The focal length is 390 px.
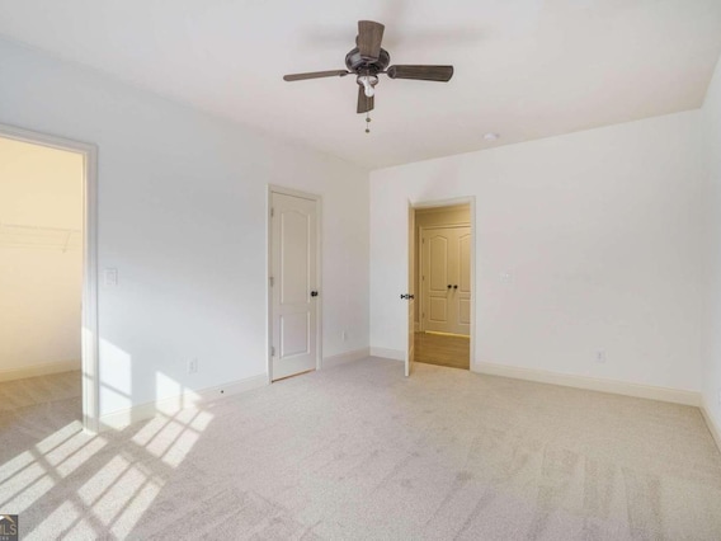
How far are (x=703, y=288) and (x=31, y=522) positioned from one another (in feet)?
16.3

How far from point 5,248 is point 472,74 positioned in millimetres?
4926

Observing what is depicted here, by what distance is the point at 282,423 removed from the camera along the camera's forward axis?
10.0 ft

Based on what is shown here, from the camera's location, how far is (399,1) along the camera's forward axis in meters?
2.08

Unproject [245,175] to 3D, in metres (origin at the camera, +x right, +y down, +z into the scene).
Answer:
(-1.16, -0.95, 3.87)

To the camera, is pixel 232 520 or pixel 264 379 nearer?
pixel 232 520

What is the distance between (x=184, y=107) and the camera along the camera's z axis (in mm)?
3350

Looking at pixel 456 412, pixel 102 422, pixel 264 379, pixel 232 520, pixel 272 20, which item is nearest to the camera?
pixel 232 520

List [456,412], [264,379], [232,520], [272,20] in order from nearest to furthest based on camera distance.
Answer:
[232,520]
[272,20]
[456,412]
[264,379]

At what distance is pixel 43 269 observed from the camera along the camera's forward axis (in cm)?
432

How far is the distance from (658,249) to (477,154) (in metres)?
2.08

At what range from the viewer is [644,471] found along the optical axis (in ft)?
7.96

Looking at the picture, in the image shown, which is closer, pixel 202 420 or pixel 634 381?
pixel 202 420

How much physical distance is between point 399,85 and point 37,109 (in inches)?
100

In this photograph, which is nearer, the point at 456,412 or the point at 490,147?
the point at 456,412

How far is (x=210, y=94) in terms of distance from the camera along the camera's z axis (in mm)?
3136

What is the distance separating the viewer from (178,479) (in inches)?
86.6

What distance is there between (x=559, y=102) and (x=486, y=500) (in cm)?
311

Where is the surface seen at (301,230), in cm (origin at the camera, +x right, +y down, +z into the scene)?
(-70, -47, 453)

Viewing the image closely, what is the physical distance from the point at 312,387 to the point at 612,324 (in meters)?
3.06

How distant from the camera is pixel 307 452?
8.44 ft

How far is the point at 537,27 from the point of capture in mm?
2340

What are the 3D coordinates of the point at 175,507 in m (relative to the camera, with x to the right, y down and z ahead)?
(-0.95, 1.21, 1.95)
